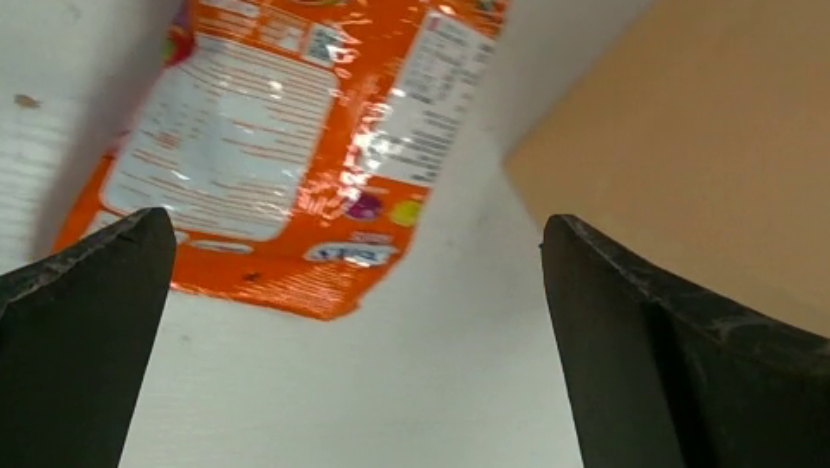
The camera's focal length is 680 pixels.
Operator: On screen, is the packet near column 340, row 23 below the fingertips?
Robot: no
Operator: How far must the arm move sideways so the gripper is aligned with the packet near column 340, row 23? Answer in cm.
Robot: 0.7 cm left
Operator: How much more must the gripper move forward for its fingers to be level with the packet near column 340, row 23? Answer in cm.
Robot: 7.8 cm
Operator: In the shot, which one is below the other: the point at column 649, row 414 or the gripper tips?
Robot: the point at column 649, row 414
